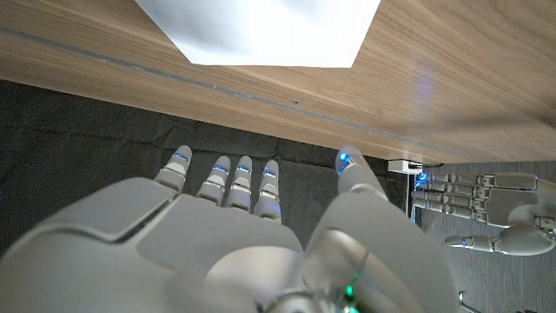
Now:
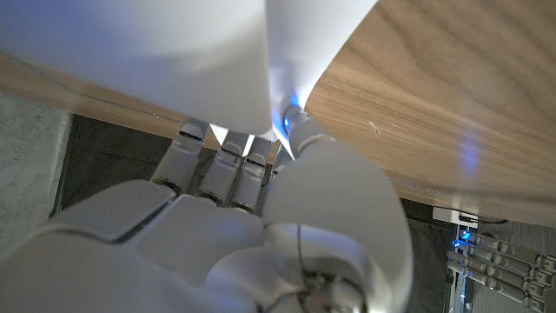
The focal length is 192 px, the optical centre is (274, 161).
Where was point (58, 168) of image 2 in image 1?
out of view
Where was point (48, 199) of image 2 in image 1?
out of view
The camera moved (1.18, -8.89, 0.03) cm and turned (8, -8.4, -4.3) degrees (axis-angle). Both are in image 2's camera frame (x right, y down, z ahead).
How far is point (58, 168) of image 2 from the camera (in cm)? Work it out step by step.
In image 1: out of view, so can't triangulate
Depth by eye ≈ 58.9 cm
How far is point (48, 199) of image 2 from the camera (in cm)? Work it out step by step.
In image 1: out of view, so can't triangulate
Depth by eye ≈ 57.9 cm
